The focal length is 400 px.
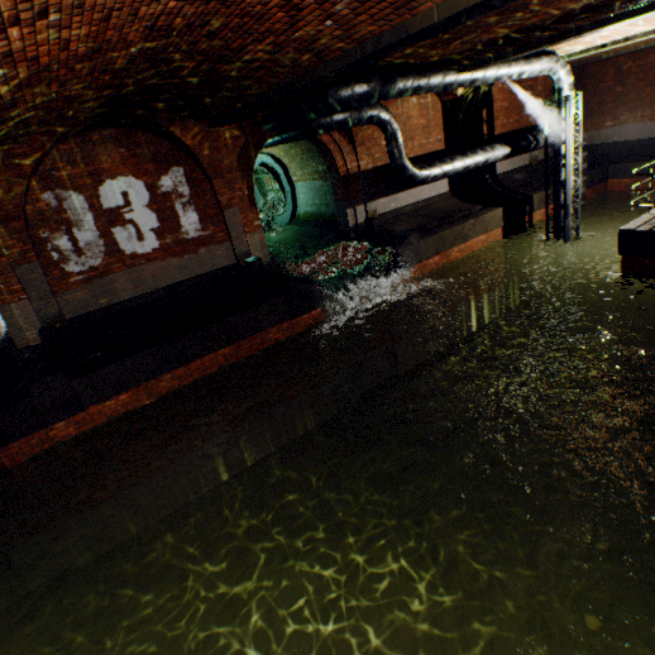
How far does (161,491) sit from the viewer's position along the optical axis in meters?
10.2

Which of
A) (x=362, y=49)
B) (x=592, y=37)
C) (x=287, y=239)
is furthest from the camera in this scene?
(x=287, y=239)

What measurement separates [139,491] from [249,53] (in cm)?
948

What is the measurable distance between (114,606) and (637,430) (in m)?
13.1

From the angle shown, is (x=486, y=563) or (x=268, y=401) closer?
(x=486, y=563)

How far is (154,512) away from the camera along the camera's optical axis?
1023cm

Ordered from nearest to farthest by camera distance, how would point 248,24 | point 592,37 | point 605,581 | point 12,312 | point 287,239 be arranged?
point 248,24 < point 605,581 < point 12,312 < point 592,37 < point 287,239

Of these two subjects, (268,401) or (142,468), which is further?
(268,401)

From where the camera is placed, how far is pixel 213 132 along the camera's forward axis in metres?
9.77

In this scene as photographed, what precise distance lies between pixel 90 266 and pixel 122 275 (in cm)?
73

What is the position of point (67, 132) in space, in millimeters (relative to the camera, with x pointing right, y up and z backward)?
(-5278, 3988, -7997)

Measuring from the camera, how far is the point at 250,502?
35.6ft

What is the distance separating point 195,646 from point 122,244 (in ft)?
29.5

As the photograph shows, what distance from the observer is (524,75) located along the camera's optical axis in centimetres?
1067

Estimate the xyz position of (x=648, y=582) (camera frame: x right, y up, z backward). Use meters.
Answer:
(5.87, -4.63, -7.70)

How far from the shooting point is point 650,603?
7.39 m

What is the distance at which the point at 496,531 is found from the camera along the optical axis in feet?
31.1

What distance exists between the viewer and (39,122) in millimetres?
6472

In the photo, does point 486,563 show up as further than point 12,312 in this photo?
No

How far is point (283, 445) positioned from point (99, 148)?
9044 millimetres

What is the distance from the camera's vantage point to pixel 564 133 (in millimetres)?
11970

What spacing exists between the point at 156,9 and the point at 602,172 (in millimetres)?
20681

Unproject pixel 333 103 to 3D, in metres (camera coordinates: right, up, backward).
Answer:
(0.12, 4.91, -8.50)
